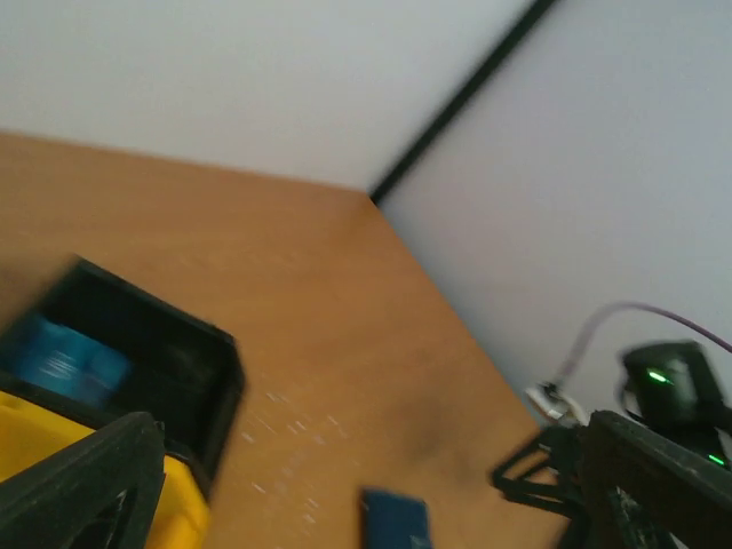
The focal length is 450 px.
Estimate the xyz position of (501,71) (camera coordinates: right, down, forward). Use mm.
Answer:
(269, -396, 861)

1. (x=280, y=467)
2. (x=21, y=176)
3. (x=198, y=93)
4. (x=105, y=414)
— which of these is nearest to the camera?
(x=105, y=414)

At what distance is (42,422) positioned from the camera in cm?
26.4

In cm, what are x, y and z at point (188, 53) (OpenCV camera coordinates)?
(-21.2, -27.2, 54.1)

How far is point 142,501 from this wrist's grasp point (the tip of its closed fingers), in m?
0.050

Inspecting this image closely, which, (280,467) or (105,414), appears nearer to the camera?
(105,414)

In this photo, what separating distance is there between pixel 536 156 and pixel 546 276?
22.4 cm

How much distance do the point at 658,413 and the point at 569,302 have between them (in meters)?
0.424

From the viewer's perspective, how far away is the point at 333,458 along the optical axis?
1.549 ft

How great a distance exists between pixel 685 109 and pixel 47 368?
0.886 meters

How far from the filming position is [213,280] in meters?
0.535

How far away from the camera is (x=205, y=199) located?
630mm

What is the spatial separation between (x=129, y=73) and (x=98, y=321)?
31.7 cm

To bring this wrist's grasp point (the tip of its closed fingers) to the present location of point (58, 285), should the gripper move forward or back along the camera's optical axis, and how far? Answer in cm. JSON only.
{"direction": "forward", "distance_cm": 23.1}

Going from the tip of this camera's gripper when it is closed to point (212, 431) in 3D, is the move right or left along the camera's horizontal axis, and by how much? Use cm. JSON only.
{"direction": "left", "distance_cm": 12.3}

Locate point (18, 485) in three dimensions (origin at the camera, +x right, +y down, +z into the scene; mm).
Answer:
(-49, 30, 64)

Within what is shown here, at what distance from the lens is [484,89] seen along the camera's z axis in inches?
34.80

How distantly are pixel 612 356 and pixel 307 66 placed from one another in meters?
0.685

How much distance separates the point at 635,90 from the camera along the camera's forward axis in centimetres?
72.9

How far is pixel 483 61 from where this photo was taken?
866 mm

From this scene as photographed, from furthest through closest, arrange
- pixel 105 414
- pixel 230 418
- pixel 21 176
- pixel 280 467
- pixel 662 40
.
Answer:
pixel 662 40
pixel 21 176
pixel 280 467
pixel 230 418
pixel 105 414

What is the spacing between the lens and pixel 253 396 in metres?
0.461

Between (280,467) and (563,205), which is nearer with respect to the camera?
(280,467)

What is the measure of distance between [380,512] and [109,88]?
56.3 centimetres

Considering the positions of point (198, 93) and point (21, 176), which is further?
point (198, 93)

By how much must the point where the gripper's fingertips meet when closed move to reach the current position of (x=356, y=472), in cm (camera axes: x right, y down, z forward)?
(-0.8, 17.6, 38.2)

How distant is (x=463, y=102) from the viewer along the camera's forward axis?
89.6 centimetres
